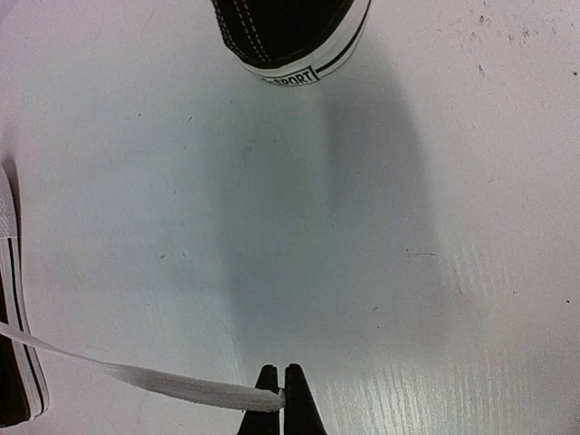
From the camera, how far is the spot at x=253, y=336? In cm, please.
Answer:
It's about 14.6 cm away.
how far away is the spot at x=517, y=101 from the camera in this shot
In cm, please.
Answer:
I'd estimate 11.2 cm.
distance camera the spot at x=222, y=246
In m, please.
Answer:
Roughly 0.153 m.
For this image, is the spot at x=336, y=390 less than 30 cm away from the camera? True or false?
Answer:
True.
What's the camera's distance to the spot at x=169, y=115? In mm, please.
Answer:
It's about 168 mm away.
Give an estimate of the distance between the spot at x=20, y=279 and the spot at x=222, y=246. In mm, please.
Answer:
Somewhere around 225 mm.
